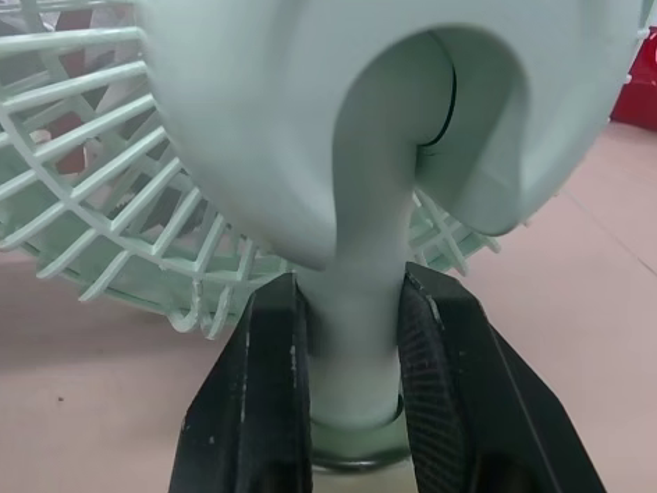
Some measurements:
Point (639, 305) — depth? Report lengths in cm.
29.1
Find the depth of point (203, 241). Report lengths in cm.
9.3
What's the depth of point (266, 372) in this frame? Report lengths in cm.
6.6
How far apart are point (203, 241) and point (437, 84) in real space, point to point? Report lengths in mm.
49
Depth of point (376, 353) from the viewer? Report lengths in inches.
3.6
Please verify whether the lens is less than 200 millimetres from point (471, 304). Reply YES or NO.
YES
